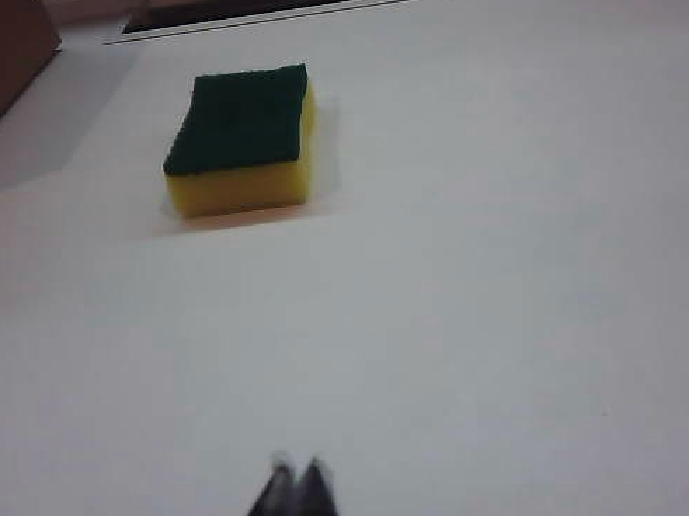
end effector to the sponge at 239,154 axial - 0.23 m
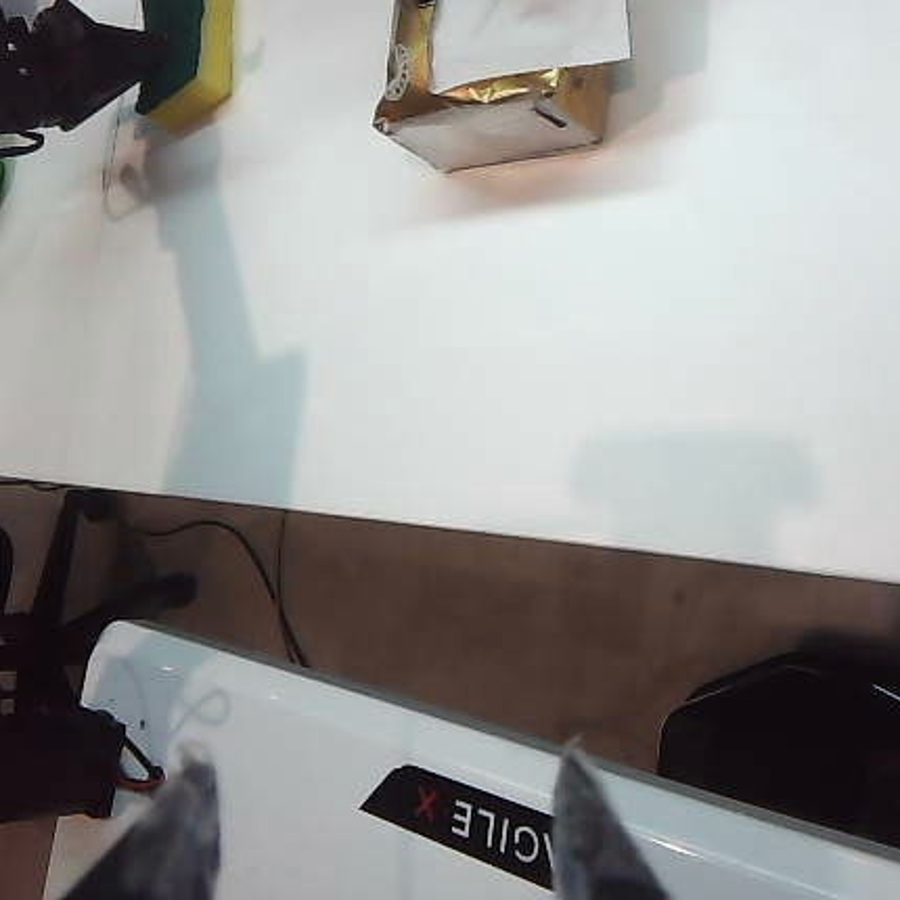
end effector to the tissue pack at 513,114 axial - 0.35 m
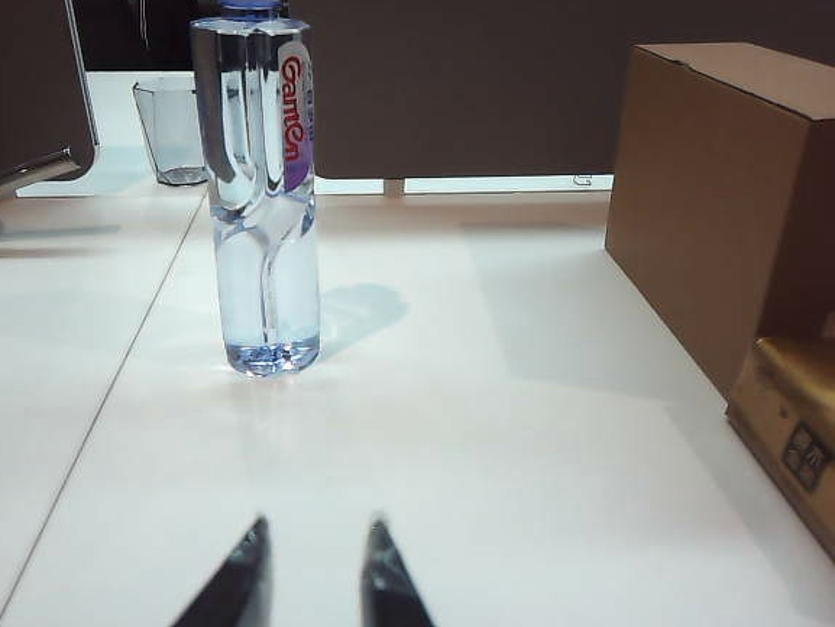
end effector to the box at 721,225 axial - 0.30 m
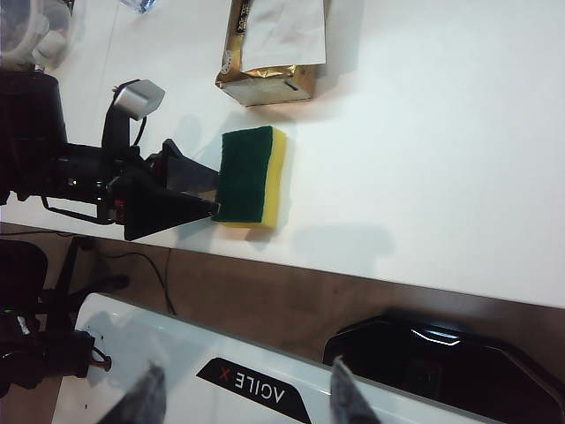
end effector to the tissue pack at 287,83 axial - 0.34 m
